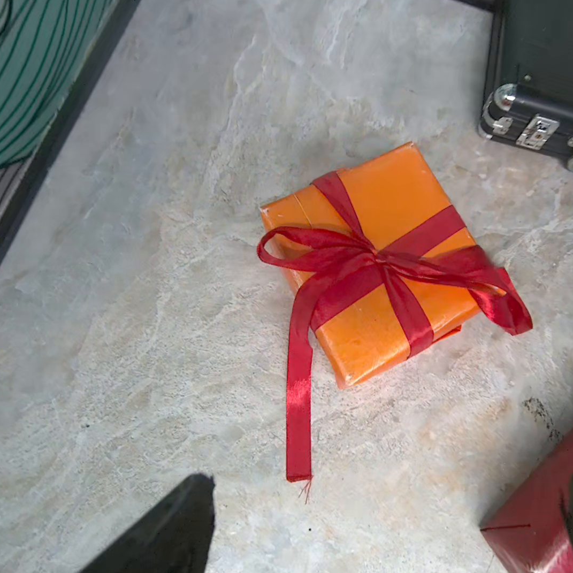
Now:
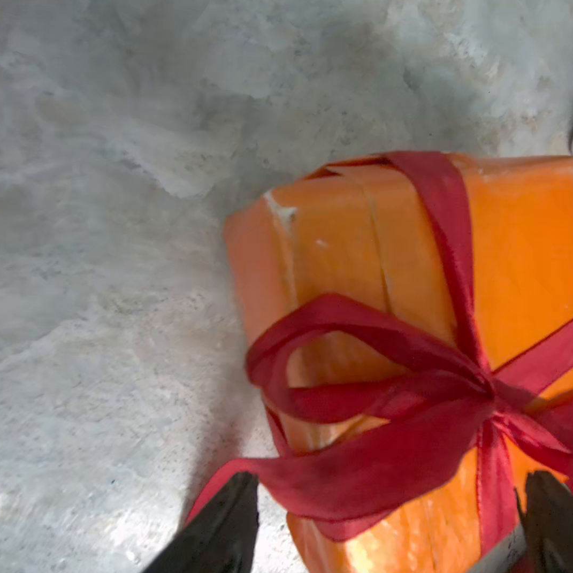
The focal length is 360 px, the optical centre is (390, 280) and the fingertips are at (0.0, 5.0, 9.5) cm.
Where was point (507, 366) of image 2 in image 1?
[392, 242]
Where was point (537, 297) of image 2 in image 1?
[405, 208]
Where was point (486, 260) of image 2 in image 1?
[362, 201]
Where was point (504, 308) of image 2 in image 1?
[380, 217]
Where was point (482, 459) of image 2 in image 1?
[388, 288]
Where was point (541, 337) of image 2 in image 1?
[414, 226]
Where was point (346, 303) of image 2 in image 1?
[285, 227]
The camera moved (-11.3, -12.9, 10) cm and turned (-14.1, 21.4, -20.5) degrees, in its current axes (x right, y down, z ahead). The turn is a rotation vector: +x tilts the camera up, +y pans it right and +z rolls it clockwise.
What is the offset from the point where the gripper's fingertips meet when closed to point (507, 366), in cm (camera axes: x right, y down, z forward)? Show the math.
In image 1: (392, 242)
Lens distortion: small
Corrected for the turn = (392, 242) rotated by (14.1, -21.4, 20.5) degrees = (282, 121)
Disparity in y = 121 - 366 = -245 px
Pixels from centre = 121 - 280 = -159 px
Depth = (focal length × move down - pixels from centre × move ahead) / disparity = (360 × (-12.9) - (-159) × 10) / (-245) = (-4644 - (-1590)) / (-245) = -3054 / (-245) = 12.5 cm
Right of the camera ≈ 4.0 cm
Down from the camera ≈ 2.8 cm
From the fingertips = (right, down, depth) - fingertips = (4.0, 2.8, 12.5) - (0.0, 5.0, 9.5) = (4.0, -2.2, 3.0) cm
Between the fingers? no
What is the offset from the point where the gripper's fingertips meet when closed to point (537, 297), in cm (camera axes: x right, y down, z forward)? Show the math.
In image 1: (405, 208)
Lens distortion: small
Corrected for the turn = (405, 208) rotated by (14.1, -21.4, 20.5) degrees = (310, 90)
Disparity in x = 310 - 537 = -227 px
Pixels from centre = 310 - 390 = -80 px
Depth = (focal length × move right - pixels from centre × move ahead) / disparity = (360 × (-11.3) - (-80) × 10) / (-227) = (-4068 - (-800)) / (-227) = -3268 / (-227) = 14.4 cm
Right of the camera = (x - centre x) × depth / focal length = (537 - 390) × 14.4 / 360 = 5.9 cm
Down from the camera = (y - centre y) × depth / focal length = (297 - 280) × 14.4 / 360 = 0.7 cm
From the fingertips = (right, down, depth) - fingertips = (5.9, 0.7, 14.4) - (0.0, 5.0, 9.5) = (5.9, -4.3, 4.9) cm
Between the fingers? no
